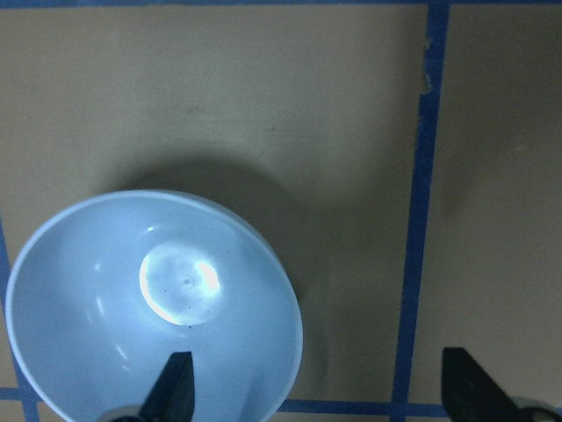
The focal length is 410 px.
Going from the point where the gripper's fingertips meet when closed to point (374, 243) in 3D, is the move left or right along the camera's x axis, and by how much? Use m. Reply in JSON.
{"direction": "right", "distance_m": 0.038}

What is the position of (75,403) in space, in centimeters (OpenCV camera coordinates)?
(-10.5, 9.6, 20.5)

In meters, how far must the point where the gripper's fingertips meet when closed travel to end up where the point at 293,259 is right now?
0.076

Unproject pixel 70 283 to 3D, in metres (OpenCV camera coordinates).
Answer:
(-0.110, 0.036, 0.210)

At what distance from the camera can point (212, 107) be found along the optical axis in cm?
20.7

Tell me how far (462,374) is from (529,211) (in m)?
0.124

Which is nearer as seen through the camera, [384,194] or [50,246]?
[50,246]

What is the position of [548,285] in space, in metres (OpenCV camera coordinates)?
(0.147, 0.040, 0.226)

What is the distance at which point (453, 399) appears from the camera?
13.6cm

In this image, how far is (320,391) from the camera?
25.3 cm

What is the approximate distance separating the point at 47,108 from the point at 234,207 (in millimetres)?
109

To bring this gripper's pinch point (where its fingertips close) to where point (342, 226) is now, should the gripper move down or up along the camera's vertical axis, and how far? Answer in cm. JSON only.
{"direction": "up", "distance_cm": 5.0}

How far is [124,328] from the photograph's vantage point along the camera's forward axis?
235mm

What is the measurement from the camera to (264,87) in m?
0.203

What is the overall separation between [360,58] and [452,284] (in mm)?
132

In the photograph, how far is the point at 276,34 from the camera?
0.641 ft

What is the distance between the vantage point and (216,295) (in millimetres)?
235

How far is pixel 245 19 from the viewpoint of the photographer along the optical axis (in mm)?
194

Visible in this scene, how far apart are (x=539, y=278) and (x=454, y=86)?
117 millimetres

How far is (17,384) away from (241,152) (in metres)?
0.216

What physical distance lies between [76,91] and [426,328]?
0.755ft

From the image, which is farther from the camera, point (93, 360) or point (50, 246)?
point (93, 360)

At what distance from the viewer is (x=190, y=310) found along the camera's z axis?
240 millimetres

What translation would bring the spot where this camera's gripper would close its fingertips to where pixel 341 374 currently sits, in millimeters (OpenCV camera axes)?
(23, 42, 88)

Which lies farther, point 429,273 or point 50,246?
point 429,273
